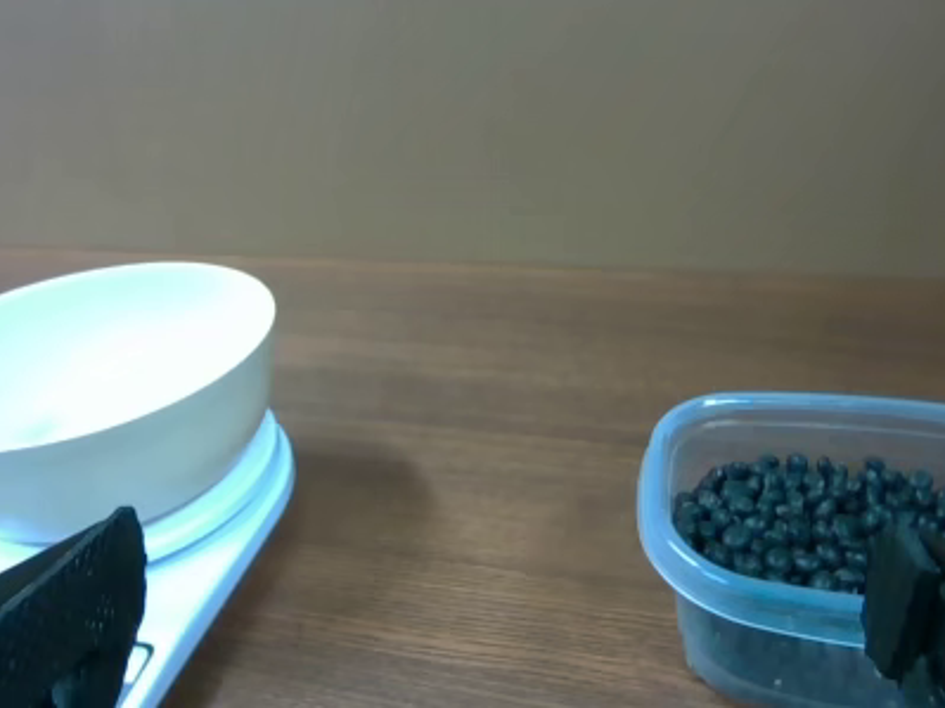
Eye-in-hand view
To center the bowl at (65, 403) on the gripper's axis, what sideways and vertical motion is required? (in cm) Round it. The in-plane displacement from the gripper axis to the bowl at (65, 403) amounts to 23 centimeters to the left and 15 centimeters down.
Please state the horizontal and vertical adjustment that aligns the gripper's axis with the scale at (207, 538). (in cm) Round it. It's 14 centimeters to the left and 17 centimeters down.
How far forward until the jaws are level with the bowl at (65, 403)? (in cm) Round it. The bowl at (65, 403): 26 centimeters.
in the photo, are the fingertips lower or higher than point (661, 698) The fingertips are higher in the photo.
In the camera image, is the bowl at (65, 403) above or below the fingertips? In the camera image, the bowl at (65, 403) is above the fingertips.
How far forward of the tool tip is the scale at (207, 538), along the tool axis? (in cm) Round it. That'd be 18 centimeters.
